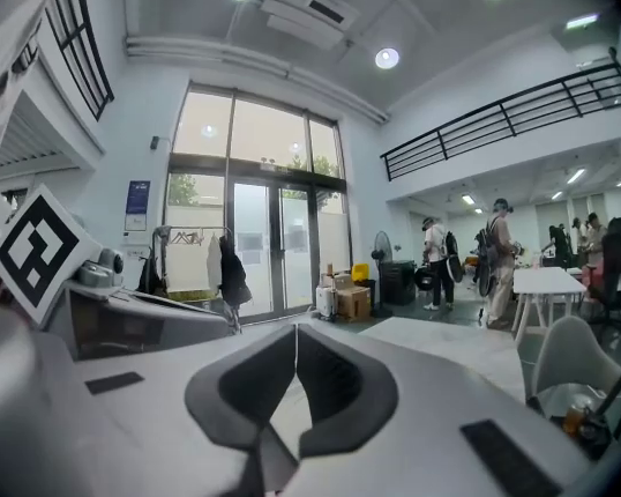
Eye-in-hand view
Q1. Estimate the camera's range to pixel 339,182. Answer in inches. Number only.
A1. 147.9

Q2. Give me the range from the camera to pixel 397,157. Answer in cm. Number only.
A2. 390.5

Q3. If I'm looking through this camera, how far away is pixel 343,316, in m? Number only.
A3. 2.807

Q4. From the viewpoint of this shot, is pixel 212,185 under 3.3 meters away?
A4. yes

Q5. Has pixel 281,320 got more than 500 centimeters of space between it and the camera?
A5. no

